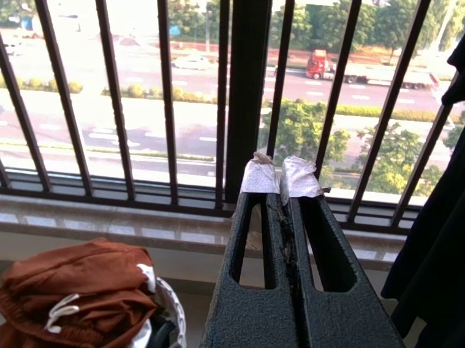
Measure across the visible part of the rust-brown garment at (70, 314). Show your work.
Actual size ≈ 27.0 cm
Edge pixels: (2, 314), (151, 314)
Size in the image = 151 − 2 = 149 px
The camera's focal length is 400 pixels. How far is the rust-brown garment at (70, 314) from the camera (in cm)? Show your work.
Depth = focal length × actual size / size in the image = 400 × 27.0 / 149 = 72.5 cm
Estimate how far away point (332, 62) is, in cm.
86.3
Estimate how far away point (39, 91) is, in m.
0.958
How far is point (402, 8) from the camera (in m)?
0.775
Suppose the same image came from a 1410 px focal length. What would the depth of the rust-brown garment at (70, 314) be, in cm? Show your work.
Depth = focal length × actual size / size in the image = 1410 × 27.0 / 149 = 255.5 cm
